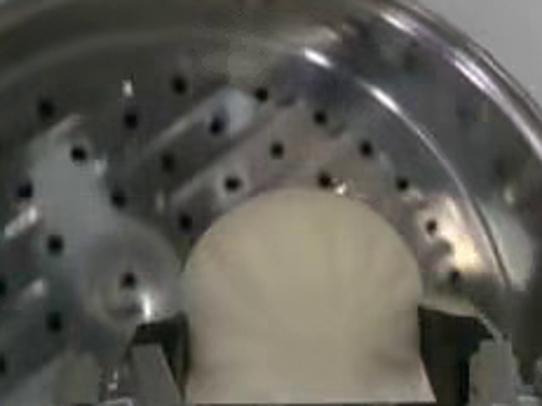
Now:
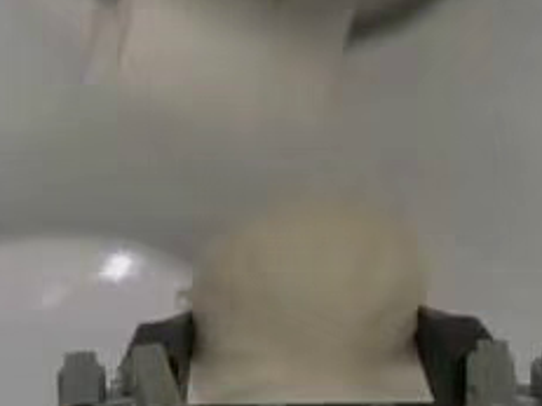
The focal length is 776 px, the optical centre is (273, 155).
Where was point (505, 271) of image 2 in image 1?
out of view
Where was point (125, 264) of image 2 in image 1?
out of view
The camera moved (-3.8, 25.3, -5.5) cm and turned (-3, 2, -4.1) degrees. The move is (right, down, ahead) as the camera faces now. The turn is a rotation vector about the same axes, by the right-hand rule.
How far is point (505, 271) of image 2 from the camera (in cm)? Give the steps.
Same point in image 1: out of view, so can't triangulate
Estimated depth ≈ 54.6 cm
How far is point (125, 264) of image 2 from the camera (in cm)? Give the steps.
Same point in image 1: out of view, so can't triangulate
Estimated depth ≈ 45.4 cm
